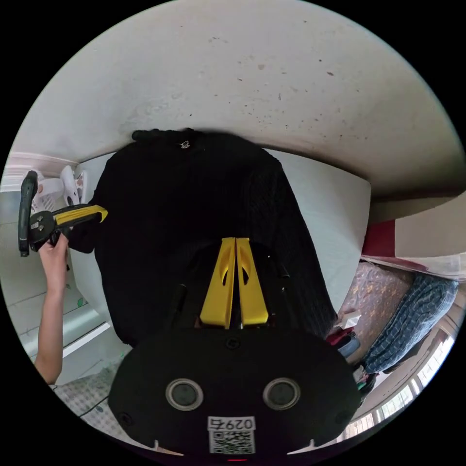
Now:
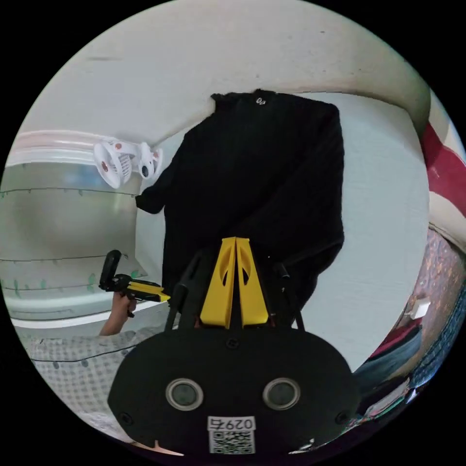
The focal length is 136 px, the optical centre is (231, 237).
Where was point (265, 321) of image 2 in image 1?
on the gripper
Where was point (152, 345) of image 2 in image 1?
on the gripper
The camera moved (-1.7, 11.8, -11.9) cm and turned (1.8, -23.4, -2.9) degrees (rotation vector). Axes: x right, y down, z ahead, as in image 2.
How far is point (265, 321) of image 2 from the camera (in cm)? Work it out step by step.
Same point in image 1: it moves with the camera, so can't triangulate
Depth by eye ≈ 5.7 cm
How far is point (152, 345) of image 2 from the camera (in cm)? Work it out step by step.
Same point in image 1: it moves with the camera, so can't triangulate
Depth by eye ≈ 4.0 cm
